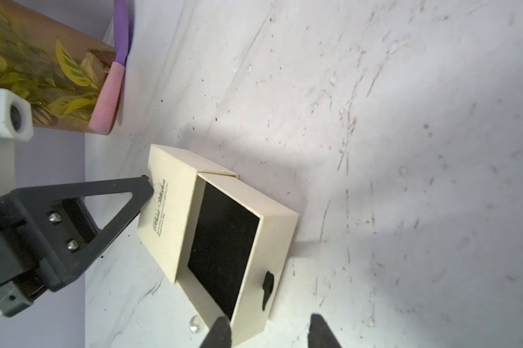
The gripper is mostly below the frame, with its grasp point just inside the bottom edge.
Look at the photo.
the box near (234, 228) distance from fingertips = 6 cm.
